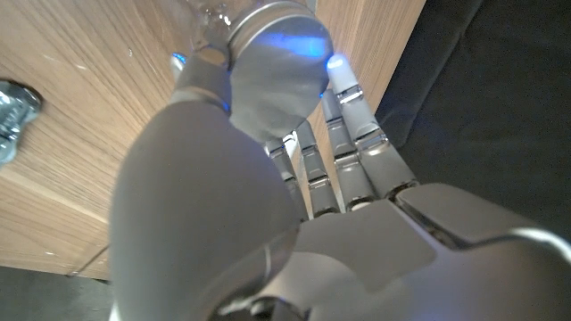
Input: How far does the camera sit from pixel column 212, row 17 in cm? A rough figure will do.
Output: 17 centimeters.
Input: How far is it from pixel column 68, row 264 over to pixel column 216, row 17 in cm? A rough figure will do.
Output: 35 centimeters.
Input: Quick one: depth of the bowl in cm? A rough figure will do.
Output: No bowl in view.
